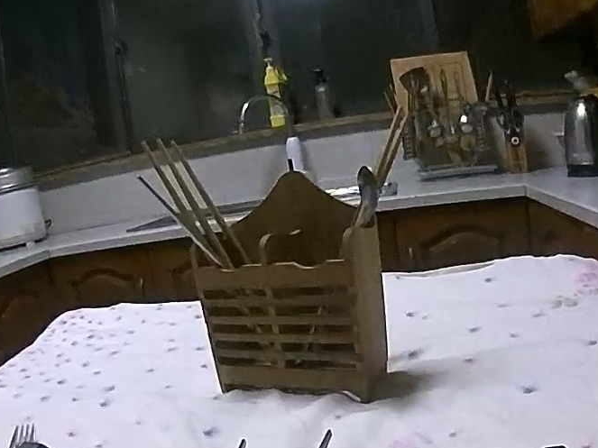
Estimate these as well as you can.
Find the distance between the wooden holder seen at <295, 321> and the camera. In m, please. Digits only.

0.454

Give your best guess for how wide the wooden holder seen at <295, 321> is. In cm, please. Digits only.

15.8

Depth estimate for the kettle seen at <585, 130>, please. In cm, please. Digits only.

131.7

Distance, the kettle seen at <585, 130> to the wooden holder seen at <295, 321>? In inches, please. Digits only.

49.7

